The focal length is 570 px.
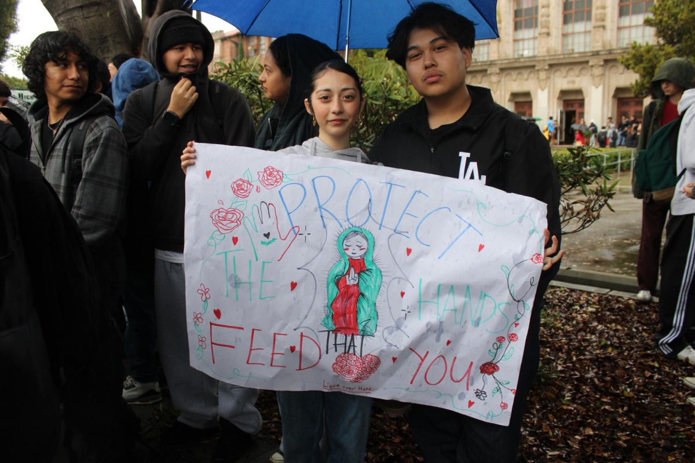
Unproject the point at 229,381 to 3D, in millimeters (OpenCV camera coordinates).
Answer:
(-420, 531, 2020)

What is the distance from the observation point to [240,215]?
1.97m

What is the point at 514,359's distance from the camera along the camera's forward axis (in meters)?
1.86

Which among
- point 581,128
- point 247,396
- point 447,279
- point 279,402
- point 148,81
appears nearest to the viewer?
point 447,279

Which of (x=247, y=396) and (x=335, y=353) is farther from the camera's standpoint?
(x=247, y=396)

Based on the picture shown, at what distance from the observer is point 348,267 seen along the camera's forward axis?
1.91 metres

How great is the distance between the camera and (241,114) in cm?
260

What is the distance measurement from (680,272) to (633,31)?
34.6 meters

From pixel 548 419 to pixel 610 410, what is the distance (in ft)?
1.29

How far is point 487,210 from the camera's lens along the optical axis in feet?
6.06

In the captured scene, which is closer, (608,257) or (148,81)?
(148,81)

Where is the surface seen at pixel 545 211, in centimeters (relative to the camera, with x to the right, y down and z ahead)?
(63, -6, 181)

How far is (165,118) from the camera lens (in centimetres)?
241

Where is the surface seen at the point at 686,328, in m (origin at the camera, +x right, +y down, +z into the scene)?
(2.27, 0.65, 3.82)

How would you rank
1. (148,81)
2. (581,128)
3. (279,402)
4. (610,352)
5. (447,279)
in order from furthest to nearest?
1. (581,128)
2. (610,352)
3. (148,81)
4. (279,402)
5. (447,279)

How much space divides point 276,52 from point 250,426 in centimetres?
179

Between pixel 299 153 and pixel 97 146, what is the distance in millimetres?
924

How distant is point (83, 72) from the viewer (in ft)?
8.38

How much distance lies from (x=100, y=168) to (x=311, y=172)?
1.01 m

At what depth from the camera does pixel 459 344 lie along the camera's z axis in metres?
1.87

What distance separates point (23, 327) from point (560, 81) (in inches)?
1510

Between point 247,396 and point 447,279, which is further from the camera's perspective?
point 247,396

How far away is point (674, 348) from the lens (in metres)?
3.90
